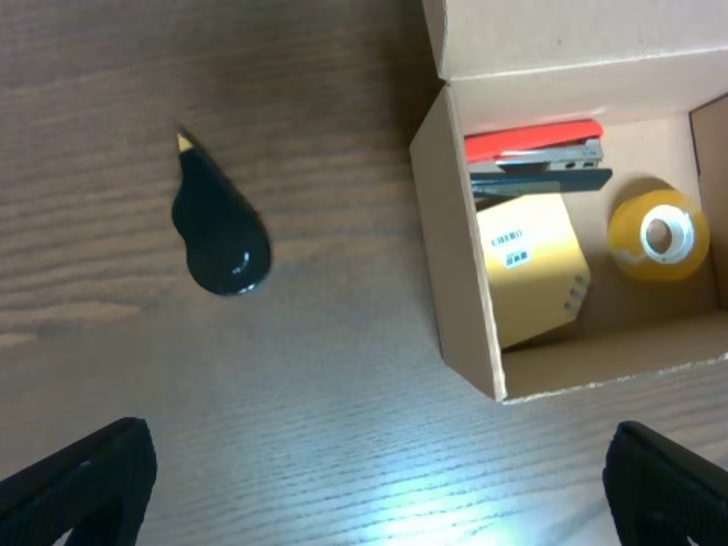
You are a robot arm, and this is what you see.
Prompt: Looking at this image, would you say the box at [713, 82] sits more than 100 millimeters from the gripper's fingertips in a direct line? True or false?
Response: True

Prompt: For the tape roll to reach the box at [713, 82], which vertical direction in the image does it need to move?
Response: Up

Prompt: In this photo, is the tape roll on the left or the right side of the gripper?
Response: Right

